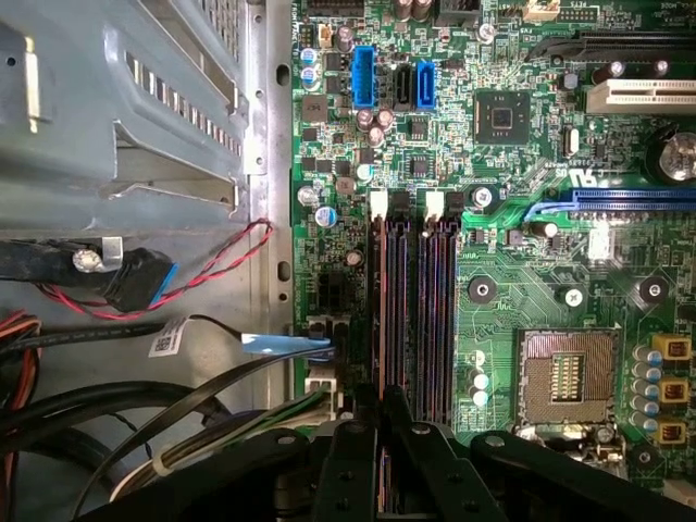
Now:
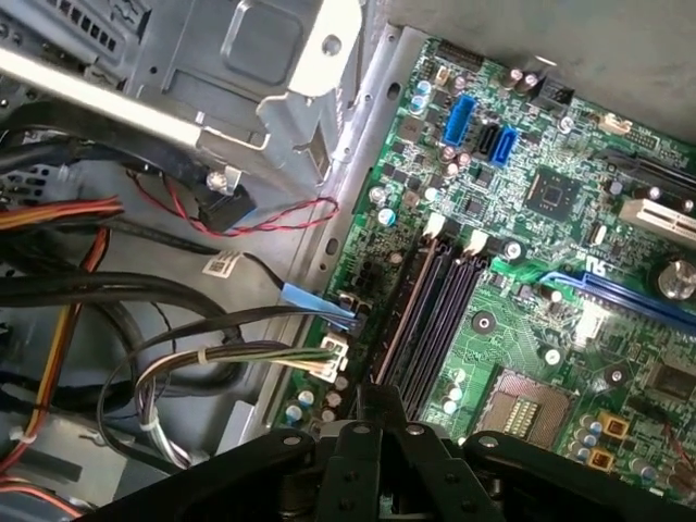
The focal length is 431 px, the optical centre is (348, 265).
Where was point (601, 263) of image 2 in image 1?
[588, 172]
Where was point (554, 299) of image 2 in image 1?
[549, 233]
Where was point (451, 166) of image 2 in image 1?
[374, 132]
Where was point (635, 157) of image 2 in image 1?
[578, 36]
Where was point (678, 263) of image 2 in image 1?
[674, 138]
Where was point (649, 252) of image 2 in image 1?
[637, 138]
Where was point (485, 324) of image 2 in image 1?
[484, 291]
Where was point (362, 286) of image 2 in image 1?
[328, 304]
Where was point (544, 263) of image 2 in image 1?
[523, 197]
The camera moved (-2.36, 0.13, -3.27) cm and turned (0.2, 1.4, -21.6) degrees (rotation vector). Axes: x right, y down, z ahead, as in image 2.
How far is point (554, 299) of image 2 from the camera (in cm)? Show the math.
In image 1: (549, 233)
Lens distortion: small
Without the rotation = (549, 233) rotated by (-0.2, -1.4, 21.6) degrees = (534, 308)
Parallax in x = 534 - 554 = -20 px
Pixels from centre = 534 - 348 = 186 px
Depth = (focal length · move right - pixels from centre · move ahead) / parallax = (431 · (-2.36) - 186 · (-3.27)) / (-20) = (-1017.16 - (-608.22)) / (-20) = -408.94 / (-20) = 20.4 cm
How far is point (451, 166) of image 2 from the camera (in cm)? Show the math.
In image 1: (374, 132)
Lens distortion: small
Without the rotation = (374, 132) rotated by (-0.2, -1.4, 21.6) degrees = (410, 151)
Parallax in x = 410 - 451 = -41 px
Pixels from centre = 410 - 348 = 62 px
Depth = (focal length · move right - pixels from centre · move ahead) / parallax = (431 · (-2.36) - 62 · (-3.27)) / (-41) = (-1017.16 - (-202.74)) / (-41) = -814.42 / (-41) = 19.9 cm
